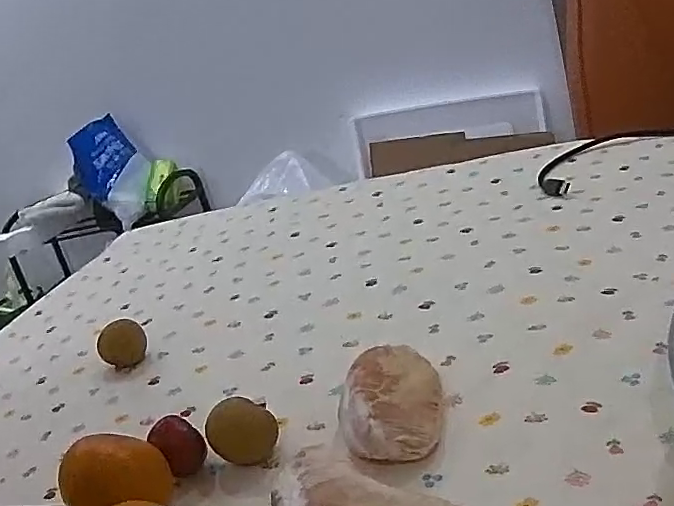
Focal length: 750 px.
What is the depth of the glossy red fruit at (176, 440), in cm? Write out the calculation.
Real size ≈ 2.5 cm
Opposite edges: (160, 419), (199, 469)
Size in pixels = √((199 − 160)² + (469 − 419)²) = 63 px
Depth = focal length × real size ÷ size in pixels = 750 × 2.5 ÷ 63 = 29.8 cm
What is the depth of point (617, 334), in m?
0.301
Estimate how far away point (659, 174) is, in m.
0.451
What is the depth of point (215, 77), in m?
1.824
